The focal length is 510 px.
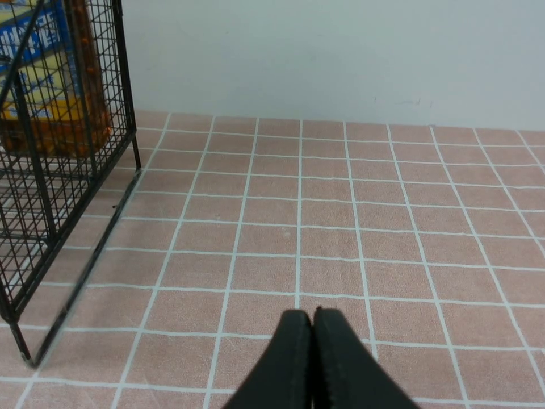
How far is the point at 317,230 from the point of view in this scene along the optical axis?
0.51 m

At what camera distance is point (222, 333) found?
1.289ft

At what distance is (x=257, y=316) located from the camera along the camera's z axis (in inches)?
16.08

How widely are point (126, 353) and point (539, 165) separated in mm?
544

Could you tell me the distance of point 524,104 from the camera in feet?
2.25

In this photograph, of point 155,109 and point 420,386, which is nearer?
point 420,386

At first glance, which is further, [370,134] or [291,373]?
[370,134]

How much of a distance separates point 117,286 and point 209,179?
193 millimetres

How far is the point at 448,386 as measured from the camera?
14.15 inches

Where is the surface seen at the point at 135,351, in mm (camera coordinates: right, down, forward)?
(-99, 107, 378)

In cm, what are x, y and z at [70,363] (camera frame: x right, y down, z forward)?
(-14.1, 11.1, 36.7)

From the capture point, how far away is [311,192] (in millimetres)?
576

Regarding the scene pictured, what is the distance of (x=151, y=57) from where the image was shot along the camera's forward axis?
26.98 inches

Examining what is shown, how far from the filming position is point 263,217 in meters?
0.53

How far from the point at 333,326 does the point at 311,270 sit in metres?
0.36

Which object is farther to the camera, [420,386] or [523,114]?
[523,114]

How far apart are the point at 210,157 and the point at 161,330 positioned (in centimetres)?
29.0

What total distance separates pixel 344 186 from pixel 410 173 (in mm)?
92

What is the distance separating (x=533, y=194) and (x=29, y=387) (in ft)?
1.76

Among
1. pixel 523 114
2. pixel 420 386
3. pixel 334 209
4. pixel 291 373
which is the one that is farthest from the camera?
pixel 523 114

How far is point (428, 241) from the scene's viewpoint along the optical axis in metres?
0.51

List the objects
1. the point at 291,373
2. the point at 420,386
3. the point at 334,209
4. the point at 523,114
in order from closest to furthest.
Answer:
1. the point at 291,373
2. the point at 420,386
3. the point at 334,209
4. the point at 523,114

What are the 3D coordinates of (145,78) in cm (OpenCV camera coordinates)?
(-16.9, -16.8, 70.2)
